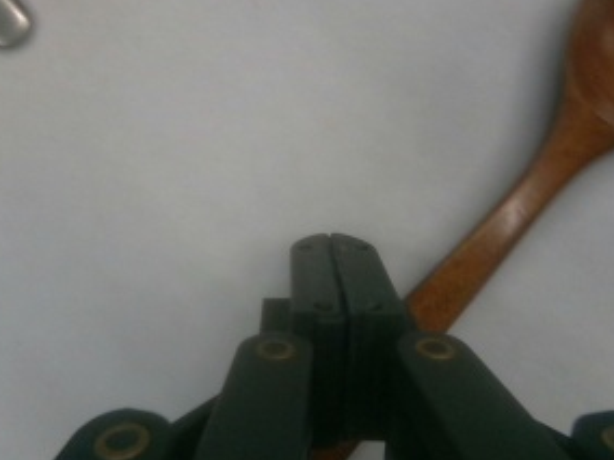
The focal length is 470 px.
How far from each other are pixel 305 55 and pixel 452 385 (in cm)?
8.9

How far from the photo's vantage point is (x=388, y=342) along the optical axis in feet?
0.244

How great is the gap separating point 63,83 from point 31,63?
0.033 feet

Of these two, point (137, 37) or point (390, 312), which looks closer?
point (390, 312)

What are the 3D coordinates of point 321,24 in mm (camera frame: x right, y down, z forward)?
(3, -52, 120)

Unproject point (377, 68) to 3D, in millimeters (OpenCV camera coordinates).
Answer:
(18, -41, 120)

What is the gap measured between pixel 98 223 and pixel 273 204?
4.3cm

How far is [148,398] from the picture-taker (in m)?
0.109

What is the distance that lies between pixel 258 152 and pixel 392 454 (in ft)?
0.243

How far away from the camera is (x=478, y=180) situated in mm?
117

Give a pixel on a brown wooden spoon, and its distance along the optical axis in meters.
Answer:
[584,132], 0.111 meters

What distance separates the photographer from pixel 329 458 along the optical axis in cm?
8.8

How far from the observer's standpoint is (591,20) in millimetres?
112

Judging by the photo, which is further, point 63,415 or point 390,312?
point 63,415

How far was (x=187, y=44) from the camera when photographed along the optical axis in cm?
11.9

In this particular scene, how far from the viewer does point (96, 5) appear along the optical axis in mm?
119

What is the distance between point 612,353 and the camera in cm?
11.3
